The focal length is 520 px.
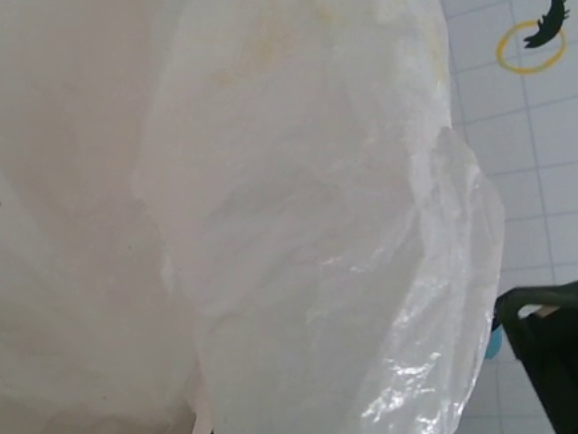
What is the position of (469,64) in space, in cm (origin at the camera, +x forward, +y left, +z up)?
(72.3, -24.2, 20.5)

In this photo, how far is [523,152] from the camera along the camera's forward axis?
0.718 meters

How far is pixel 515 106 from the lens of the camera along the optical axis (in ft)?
2.341

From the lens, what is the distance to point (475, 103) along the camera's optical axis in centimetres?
72.7

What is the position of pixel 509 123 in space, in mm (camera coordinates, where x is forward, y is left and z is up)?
(718, -294, 125)

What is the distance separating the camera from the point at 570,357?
0.286 meters

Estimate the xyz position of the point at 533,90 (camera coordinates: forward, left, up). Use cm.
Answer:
(70.5, -31.9, 16.6)

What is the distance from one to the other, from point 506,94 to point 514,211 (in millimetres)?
158

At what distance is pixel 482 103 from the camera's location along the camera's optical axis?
2.376ft

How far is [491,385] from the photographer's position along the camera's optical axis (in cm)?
77.3

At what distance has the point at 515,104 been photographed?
713 millimetres

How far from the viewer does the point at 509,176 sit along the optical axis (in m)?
0.728

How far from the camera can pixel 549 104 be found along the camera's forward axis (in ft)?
2.301
